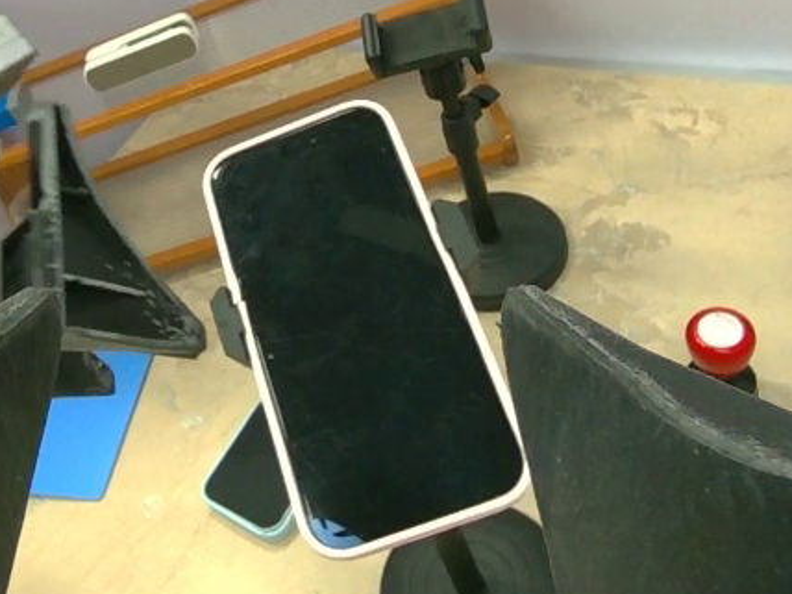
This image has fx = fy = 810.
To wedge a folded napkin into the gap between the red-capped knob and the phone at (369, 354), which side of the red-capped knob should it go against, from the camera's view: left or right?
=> Left.
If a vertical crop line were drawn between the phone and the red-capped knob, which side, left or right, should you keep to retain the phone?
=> Left.
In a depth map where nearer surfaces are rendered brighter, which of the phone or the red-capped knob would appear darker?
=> The red-capped knob.
